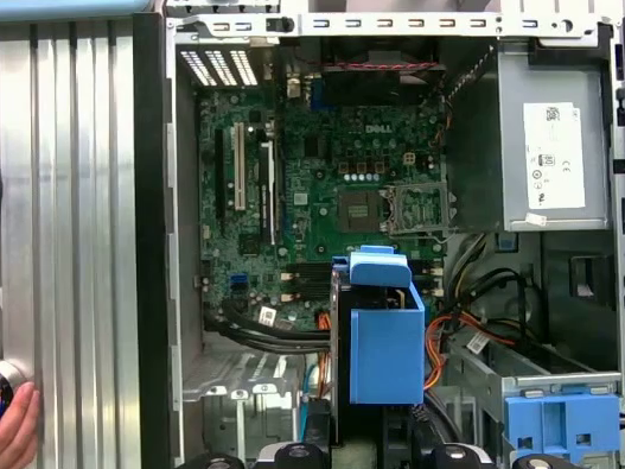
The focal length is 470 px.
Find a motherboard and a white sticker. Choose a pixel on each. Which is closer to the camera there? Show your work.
Motherboard: at (308, 181), depth ≈ 47.4 cm
White sticker: at (550, 124), depth ≈ 34.3 cm
Comparison: 34.3 < 47.4
Closer to the camera: white sticker
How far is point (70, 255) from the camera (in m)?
0.477
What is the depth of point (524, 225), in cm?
34.1
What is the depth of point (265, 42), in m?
0.338
